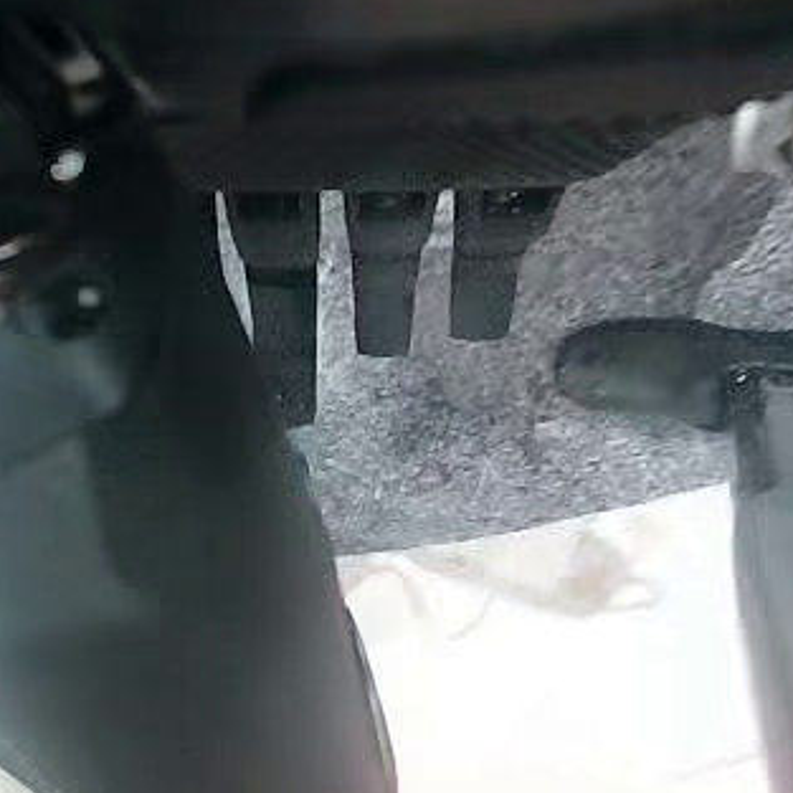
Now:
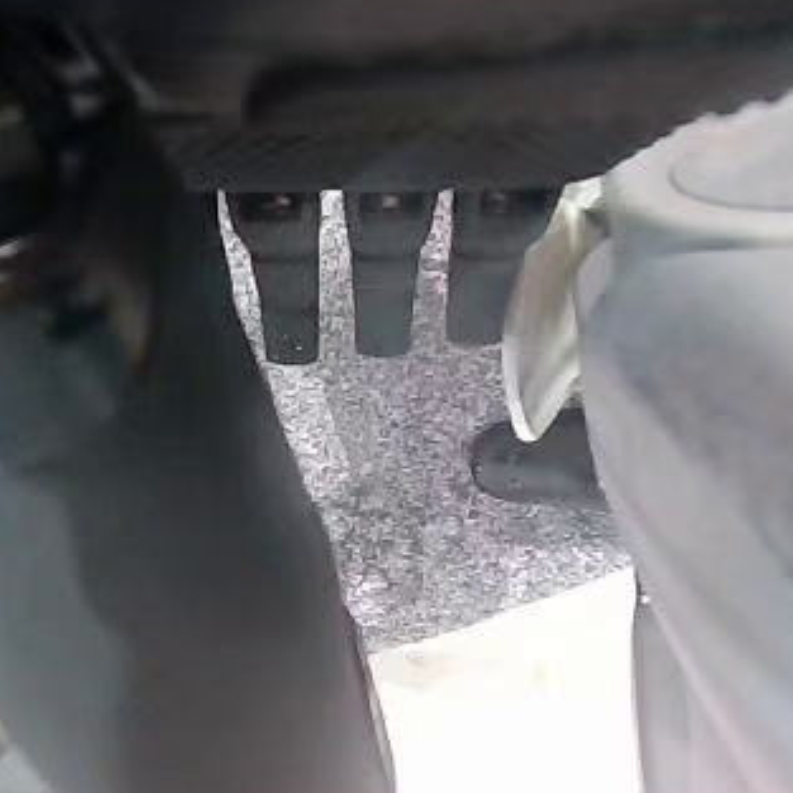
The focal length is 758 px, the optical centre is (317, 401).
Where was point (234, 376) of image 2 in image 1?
on the gripper
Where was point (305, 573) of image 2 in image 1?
on the gripper
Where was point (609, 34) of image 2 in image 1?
on the gripper
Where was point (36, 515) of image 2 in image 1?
on the gripper
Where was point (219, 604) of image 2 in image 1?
on the gripper
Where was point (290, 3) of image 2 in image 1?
on the gripper
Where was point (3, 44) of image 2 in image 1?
on the gripper
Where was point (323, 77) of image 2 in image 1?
on the gripper
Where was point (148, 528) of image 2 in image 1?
on the gripper
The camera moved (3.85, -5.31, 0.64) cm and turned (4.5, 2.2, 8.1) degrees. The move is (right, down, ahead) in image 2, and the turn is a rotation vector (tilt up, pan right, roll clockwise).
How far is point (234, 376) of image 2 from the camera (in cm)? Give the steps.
Same point in image 1: it moves with the camera, so can't triangulate
Depth ≈ 6.4 cm
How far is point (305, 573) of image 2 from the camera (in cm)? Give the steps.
Same point in image 1: it moves with the camera, so can't triangulate
Depth ≈ 7.5 cm
